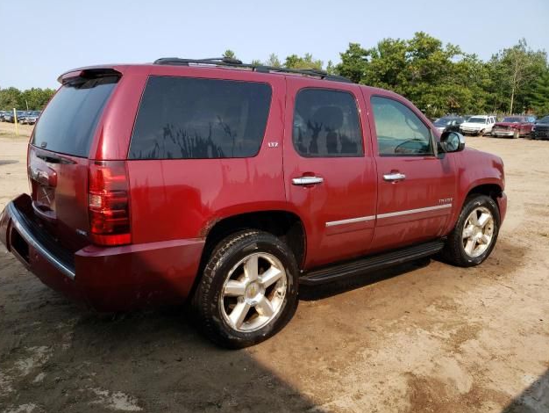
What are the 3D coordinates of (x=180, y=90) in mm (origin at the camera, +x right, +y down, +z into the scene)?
(-580, -715, 2729)

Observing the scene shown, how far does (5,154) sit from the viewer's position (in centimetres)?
1696

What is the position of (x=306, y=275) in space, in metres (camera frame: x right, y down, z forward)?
(0.25, 0.53, 3.43)

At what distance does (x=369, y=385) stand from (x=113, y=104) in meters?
2.24

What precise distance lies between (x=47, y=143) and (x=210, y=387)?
6.48 feet

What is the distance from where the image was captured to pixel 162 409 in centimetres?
241

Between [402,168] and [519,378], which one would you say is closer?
[519,378]

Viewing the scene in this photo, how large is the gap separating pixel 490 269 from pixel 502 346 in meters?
1.84

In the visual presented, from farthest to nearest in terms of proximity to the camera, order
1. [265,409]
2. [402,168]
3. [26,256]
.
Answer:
[402,168] → [26,256] → [265,409]

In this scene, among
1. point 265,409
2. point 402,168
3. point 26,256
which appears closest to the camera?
point 265,409

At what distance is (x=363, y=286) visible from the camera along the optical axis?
4.25 metres

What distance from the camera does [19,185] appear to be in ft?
30.2

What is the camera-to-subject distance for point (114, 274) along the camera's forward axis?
2464 millimetres

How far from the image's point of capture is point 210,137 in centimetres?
280

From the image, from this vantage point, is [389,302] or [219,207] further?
[389,302]

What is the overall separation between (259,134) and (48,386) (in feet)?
6.55

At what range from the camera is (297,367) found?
9.39 feet

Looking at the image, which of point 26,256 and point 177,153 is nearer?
point 177,153

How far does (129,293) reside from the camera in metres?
2.56

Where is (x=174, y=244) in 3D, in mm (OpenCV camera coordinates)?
(-595, 226, 2627)

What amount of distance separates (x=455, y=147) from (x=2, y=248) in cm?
502

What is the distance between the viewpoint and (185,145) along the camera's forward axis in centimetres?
268

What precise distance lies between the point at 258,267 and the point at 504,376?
5.71ft
